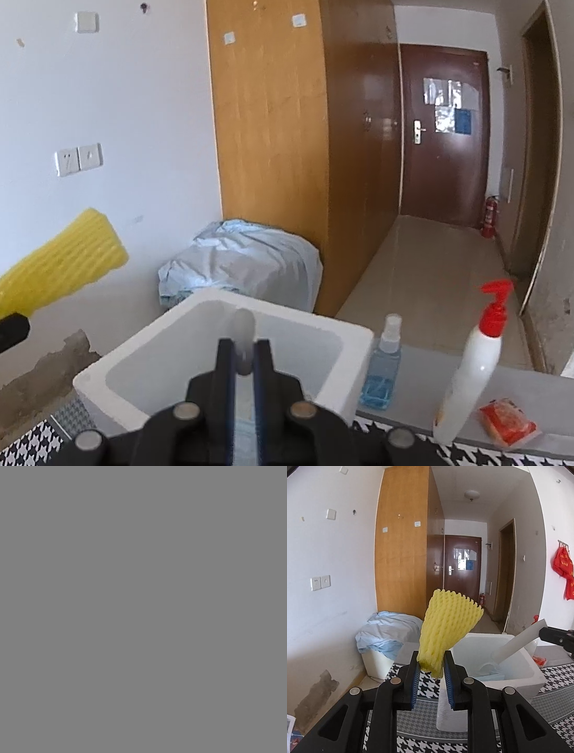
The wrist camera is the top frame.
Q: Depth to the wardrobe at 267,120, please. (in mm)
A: 1368 mm
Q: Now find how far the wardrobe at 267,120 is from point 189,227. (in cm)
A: 61.3 cm
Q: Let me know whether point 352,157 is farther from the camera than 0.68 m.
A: yes
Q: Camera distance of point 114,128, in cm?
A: 100.4 cm
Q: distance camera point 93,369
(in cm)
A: 19.0 cm
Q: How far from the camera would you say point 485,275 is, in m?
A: 2.206 m
